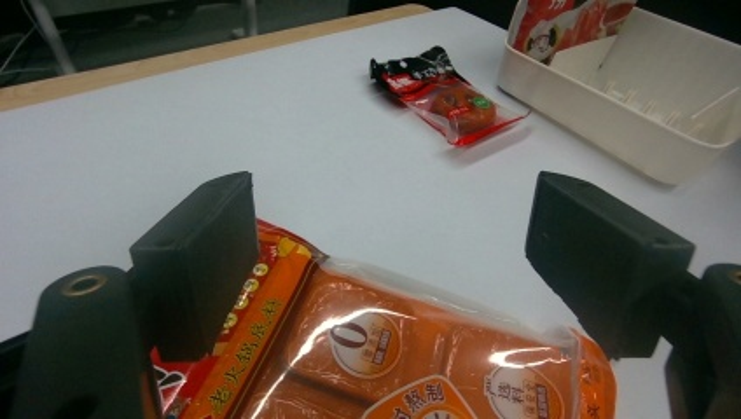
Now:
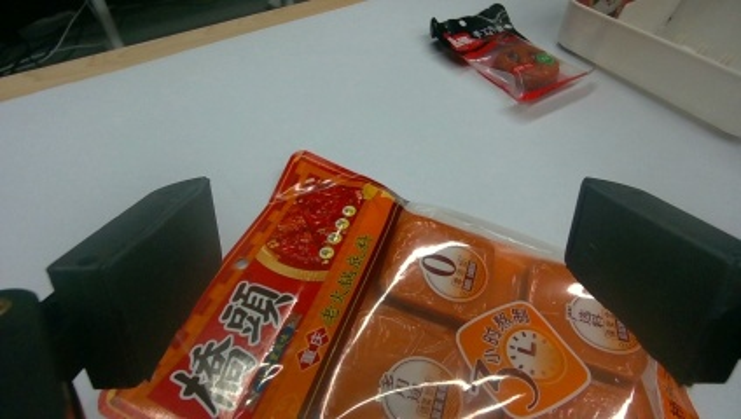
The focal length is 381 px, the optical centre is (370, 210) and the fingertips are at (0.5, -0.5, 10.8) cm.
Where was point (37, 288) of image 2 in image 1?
out of view
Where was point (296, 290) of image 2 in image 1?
[186, 368]
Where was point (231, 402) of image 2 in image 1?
out of view
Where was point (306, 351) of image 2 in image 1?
out of view
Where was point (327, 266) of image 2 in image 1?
[227, 336]
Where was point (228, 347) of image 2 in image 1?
out of view
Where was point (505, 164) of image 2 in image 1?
[437, 213]
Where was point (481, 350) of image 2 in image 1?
out of view
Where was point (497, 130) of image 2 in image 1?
[432, 175]
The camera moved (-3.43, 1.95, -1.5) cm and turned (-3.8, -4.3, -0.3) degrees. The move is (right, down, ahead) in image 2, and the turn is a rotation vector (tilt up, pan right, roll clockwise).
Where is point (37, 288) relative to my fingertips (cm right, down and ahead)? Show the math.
Match in image 1: out of view, so can't triangulate
Estimated depth ~ 20.3 cm
Right of the camera ~ -18.0 cm
Down from the camera ~ 4.2 cm
From the fingertips = (right, down, depth) - fingertips = (-18.0, 4.2, 20.3) - (0.5, -0.5, 10.8) = (-18.5, 4.7, 9.5) cm
Between the fingers? no
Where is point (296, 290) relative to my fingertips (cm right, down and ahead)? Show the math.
Match in image 1: (186, 368)
Lens distortion: small
With the camera's turn undone = (186, 368) rotated by (3.8, 4.3, 0.3) degrees = (223, 334)
Parallax in x = 223 - 296 = -73 px
Pixels from centre = 223 - 370 = -147 px
Depth = (focal length * move right - pixels from centre * move ahead) / parallax = (381 * (-3.43) - (-147) * (-1.5)) / (-73) = (-1306.83 - 220.5) / (-73) = -1527.33 / (-73) = 20.9 cm
Right of the camera = (x - centre x) * depth / focal length = (296 - 370) * 20.9 / 381 = -4.1 cm
Down from the camera = (y - centre y) * depth / focal length = (290 - 210) * 20.9 / 381 = 4.4 cm
From the fingertips = (right, down, depth) - fingertips = (-4.1, 4.4, 20.9) - (0.5, -0.5, 10.8) = (-4.6, 4.9, 10.1) cm
Between the fingers? no
